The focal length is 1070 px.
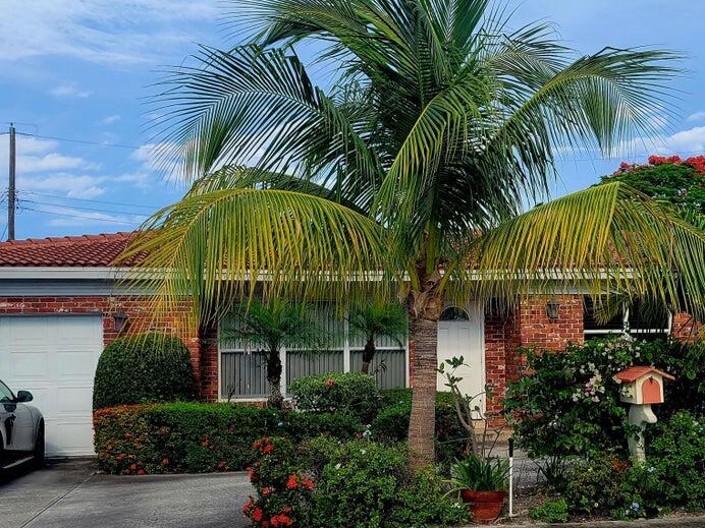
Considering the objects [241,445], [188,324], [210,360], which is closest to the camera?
[188,324]

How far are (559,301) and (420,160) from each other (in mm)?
9076

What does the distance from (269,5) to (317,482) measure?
4.21 m

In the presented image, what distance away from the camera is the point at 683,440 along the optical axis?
9.81 metres

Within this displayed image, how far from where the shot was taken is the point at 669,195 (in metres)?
25.0

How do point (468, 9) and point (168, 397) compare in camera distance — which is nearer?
point (468, 9)

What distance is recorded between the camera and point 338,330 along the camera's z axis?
56.0ft

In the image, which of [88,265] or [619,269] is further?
[88,265]

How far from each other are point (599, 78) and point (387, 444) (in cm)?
409

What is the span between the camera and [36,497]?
40.3ft

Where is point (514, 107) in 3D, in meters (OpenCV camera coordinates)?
(1.43, -1.38, 9.34)

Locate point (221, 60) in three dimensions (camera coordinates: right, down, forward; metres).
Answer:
(-1.14, -1.80, 9.67)

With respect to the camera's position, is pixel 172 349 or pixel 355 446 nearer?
pixel 355 446

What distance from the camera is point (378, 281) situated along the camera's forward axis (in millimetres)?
9781

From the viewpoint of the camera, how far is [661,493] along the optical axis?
9640 millimetres

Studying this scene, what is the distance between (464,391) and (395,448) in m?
8.05

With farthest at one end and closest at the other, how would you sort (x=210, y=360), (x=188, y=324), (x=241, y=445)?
(x=210, y=360) > (x=241, y=445) > (x=188, y=324)

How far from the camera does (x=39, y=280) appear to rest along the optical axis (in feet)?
52.6

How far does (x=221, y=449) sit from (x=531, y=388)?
5431 mm

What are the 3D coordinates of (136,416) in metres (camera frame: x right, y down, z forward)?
(-2.81, 2.01, 14.33)

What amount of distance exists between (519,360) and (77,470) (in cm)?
693

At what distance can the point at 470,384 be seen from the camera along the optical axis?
17.8 m

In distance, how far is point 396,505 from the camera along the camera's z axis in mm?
9275
